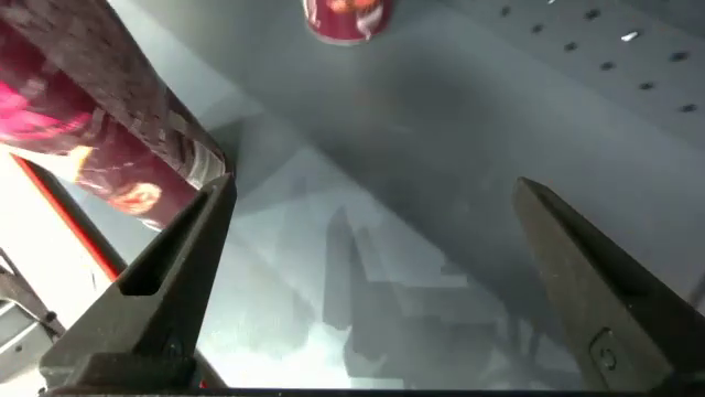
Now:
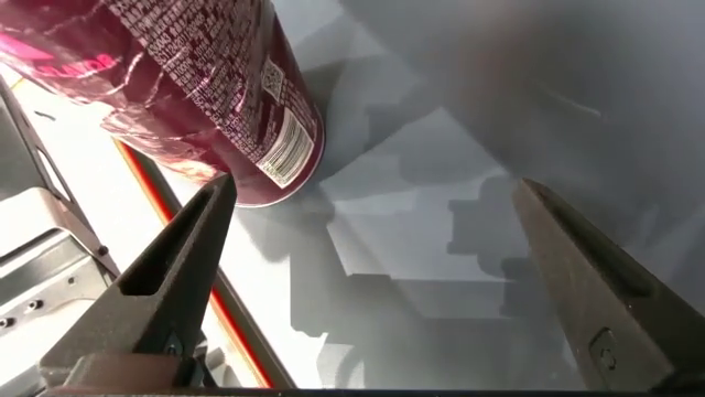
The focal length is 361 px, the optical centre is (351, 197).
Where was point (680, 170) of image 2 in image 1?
[481, 164]
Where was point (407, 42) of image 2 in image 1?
[284, 99]
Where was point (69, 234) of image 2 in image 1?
[16, 304]
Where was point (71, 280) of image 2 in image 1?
[18, 348]
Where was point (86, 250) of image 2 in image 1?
[33, 317]
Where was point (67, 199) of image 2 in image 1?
[11, 272]
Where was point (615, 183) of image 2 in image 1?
[439, 180]
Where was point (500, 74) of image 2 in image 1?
[354, 114]
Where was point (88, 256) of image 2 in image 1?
[36, 322]
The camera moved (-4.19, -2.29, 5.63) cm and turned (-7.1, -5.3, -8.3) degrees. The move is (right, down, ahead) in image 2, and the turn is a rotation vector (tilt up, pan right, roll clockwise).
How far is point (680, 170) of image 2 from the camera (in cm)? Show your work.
Same point in image 1: (481, 164)
Lens distortion: small
Without the rotation = (481, 164) rotated by (7.1, 5.3, 8.3) degrees = (530, 139)
Shift in x = 530 - 680 = -150 px
Pixels from centre = 530 - 351 = 179 px
Depth = (focal length * move right - pixels from centre * move ahead) / shift = (361 * (-4.19) - 179 * 5.63) / (-150) = (-1512.59 - 1007.77) / (-150) = -2520.36 / (-150) = 16.8 cm
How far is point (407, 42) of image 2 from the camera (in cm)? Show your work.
Same point in image 1: (284, 99)
Lens distortion: small
Without the rotation = (284, 99) rotated by (7.1, 5.3, 8.3) degrees = (334, 44)
Shift in x = 334 - 407 = -73 px
Pixels from centre = 334 - 351 = -17 px
Depth = (focal length * move right - pixels from centre * move ahead) / shift = (361 * (-4.19) - (-17) * 5.63) / (-73) = (-1512.59 - (-95.71)) / (-73) = -1416.88 / (-73) = 19.4 cm
